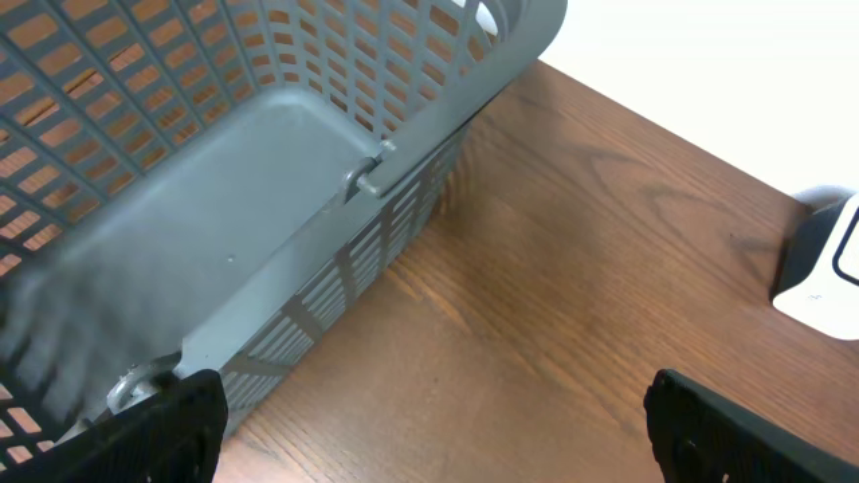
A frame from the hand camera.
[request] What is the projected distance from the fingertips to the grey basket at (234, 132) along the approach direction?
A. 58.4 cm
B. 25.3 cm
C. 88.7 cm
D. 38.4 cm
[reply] D
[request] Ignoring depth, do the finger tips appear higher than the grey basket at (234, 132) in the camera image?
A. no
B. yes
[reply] A
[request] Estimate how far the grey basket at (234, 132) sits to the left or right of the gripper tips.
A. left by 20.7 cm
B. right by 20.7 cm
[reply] A
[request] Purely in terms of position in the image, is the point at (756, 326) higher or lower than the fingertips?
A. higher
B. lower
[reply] A
